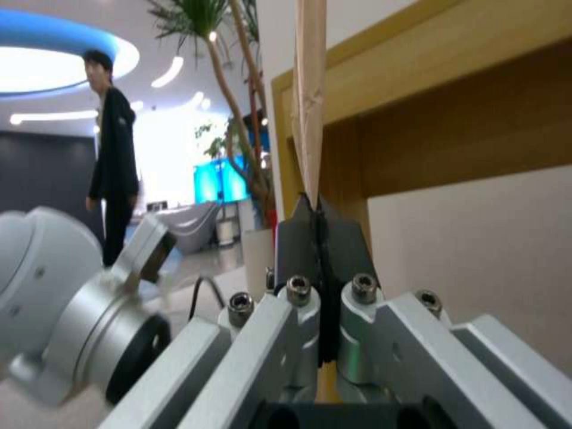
<question>The spot at column 282, row 30 vs the spot at column 369, row 136: is the first one farther from the camera?</question>
<answer>yes</answer>
<question>What's the camera's distance to the spot at column 337, row 164?</question>
<answer>~71.7 cm</answer>
<question>Give me the depth of the spot at column 524, row 34.</question>
<answer>~35.0 cm</answer>
<question>What depth would a depth sensor at the camera report for the spot at column 525, row 242?</question>
<answer>~87.0 cm</answer>
<question>How far from the camera would you say the spot at column 373, row 142 is?</question>
<answer>~82.7 cm</answer>
<question>How far is the spot at column 468, row 226 from me, looking through this camera?</question>
<answer>~95.5 cm</answer>
<question>Distance, the spot at column 468, row 226 to the spot at column 337, row 164?</question>
<answer>~54.9 cm</answer>
